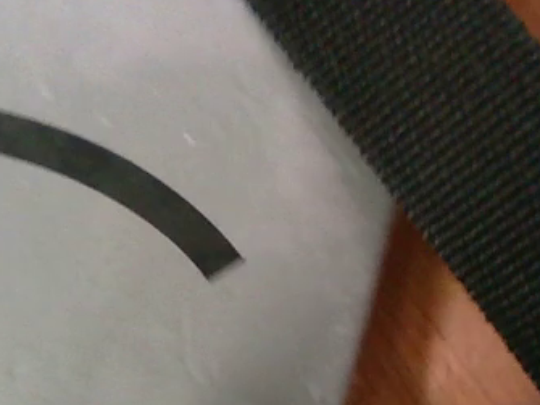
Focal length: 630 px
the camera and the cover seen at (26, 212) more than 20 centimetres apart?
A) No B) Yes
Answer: A) No
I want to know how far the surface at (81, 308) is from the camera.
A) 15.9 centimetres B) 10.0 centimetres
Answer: B) 10.0 centimetres
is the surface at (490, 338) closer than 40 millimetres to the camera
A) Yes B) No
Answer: B) No
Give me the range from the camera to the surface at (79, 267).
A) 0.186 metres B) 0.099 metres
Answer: B) 0.099 metres
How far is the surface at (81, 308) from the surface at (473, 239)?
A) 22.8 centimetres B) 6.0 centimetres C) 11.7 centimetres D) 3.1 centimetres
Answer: B) 6.0 centimetres
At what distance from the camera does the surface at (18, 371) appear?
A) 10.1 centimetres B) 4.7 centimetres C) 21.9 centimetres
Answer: A) 10.1 centimetres
